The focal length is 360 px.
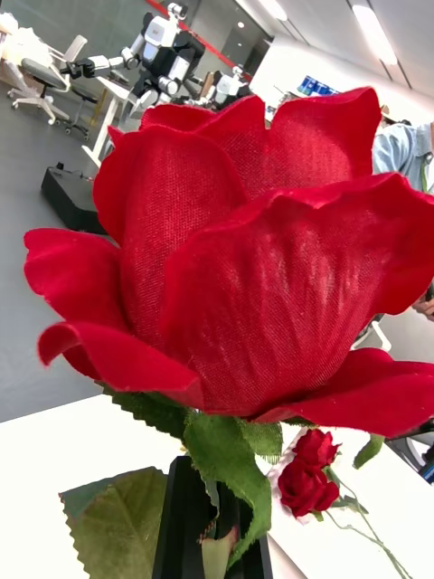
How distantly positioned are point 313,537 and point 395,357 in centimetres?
168.2

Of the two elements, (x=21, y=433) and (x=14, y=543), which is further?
(x=21, y=433)

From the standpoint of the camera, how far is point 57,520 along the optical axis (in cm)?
40.2

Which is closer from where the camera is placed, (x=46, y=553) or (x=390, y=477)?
(x=46, y=553)

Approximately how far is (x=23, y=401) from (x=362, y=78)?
604.3cm

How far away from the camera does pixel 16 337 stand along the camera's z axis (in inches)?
61.57

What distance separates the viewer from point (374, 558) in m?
0.574

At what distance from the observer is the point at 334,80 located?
5363 mm

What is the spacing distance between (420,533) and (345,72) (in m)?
6.170

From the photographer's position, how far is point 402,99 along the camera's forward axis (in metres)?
5.053

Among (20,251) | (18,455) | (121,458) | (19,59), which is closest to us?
(18,455)

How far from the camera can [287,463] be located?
0.583 metres

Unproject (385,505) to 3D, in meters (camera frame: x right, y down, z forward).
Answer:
(0.321, 0.406, 0.660)

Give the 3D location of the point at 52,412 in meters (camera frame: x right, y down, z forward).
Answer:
(-0.232, 0.177, 0.505)

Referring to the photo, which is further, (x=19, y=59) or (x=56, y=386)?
(x=19, y=59)

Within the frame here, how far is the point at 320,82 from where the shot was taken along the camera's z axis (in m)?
5.428

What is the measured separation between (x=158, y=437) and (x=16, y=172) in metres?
2.909

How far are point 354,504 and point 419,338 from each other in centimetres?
155.6

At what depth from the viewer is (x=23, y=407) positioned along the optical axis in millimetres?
1326

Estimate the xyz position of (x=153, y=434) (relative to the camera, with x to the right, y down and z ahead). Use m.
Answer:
(-0.098, 0.230, 0.560)

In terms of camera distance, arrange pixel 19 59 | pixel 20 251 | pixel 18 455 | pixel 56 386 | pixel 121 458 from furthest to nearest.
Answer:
1. pixel 19 59
2. pixel 20 251
3. pixel 56 386
4. pixel 121 458
5. pixel 18 455

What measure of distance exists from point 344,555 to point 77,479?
1.405 feet

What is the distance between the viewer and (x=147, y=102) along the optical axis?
2313 millimetres
